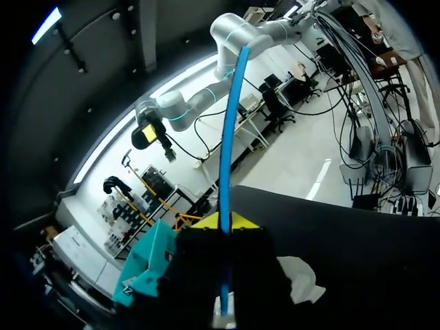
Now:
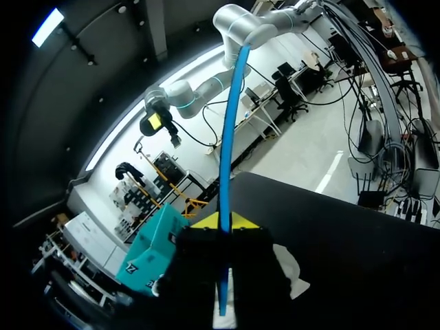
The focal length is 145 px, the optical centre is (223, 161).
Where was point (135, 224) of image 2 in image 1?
[124, 239]
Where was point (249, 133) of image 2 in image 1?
[237, 146]
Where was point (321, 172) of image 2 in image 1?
[312, 181]
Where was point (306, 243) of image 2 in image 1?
[315, 251]
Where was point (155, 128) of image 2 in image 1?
[149, 140]
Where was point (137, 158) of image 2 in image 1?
[125, 172]
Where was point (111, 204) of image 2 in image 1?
[100, 219]
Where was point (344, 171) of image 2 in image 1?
[335, 178]
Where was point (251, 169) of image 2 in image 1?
[240, 182]
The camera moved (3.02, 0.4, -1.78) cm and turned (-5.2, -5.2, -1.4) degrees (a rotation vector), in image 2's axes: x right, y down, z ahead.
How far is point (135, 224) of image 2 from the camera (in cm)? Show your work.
Match in image 1: (124, 239)
Lens distortion: too large to triangulate
Depth ≈ 267.9 cm
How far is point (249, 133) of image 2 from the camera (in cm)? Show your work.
Match in image 1: (237, 146)
Lens distortion: small
Corrected for the turn = (237, 146) rotated by (5.2, 5.2, 1.4) degrees = (251, 133)
Disparity in x = 251 - 249 = 2 px, too small to triangulate
Depth ≈ 343.9 cm
